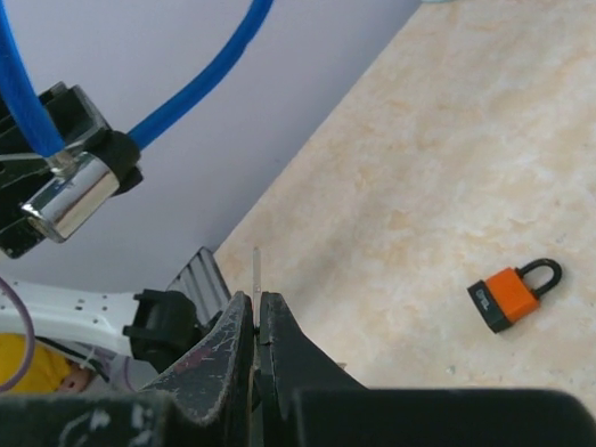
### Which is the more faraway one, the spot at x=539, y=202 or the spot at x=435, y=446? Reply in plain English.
The spot at x=539, y=202.

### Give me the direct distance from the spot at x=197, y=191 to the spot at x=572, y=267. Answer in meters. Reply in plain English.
0.623 m

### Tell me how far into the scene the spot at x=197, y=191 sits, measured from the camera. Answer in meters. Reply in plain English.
Depth: 0.873 m.

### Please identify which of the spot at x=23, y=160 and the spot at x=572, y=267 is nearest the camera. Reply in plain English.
The closer one is the spot at x=23, y=160.

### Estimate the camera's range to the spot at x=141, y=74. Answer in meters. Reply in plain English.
Maybe 0.765 m.

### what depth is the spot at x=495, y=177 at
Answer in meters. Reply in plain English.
0.515 m.

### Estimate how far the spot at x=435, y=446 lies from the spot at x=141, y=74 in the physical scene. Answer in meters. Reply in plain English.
approx 0.815 m

